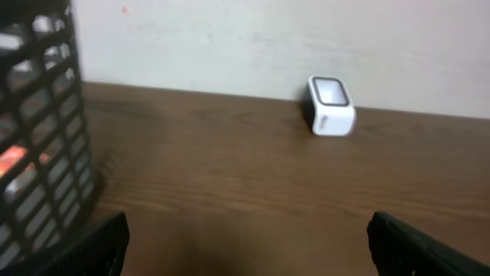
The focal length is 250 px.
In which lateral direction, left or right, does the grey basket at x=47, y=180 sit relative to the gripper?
left
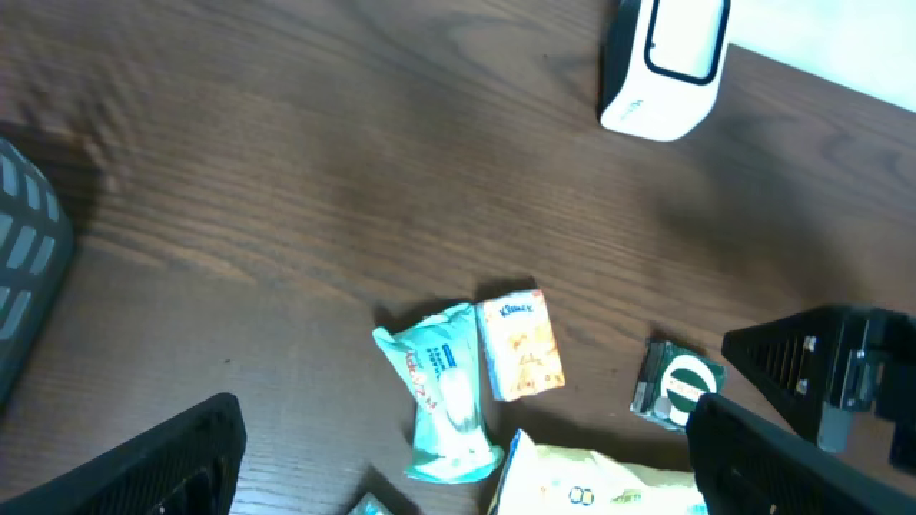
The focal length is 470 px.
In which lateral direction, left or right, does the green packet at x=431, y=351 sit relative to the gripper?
left
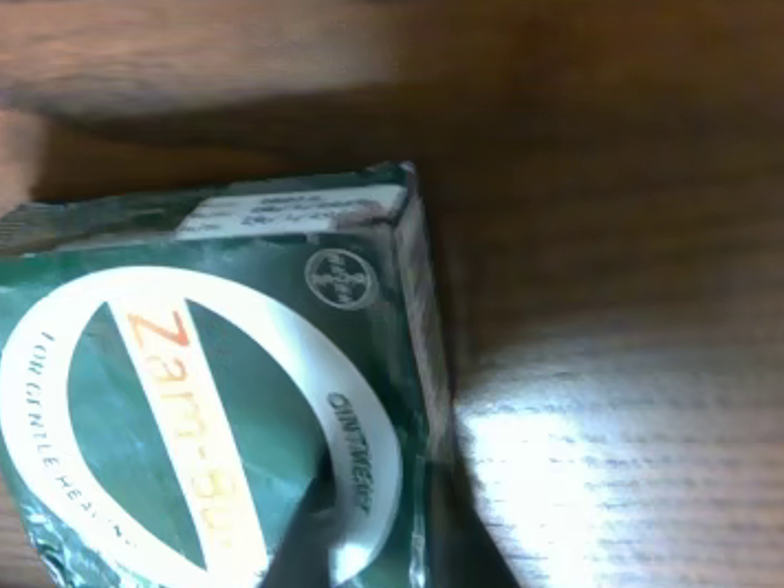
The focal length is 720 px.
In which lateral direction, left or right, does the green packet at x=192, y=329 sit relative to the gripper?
left
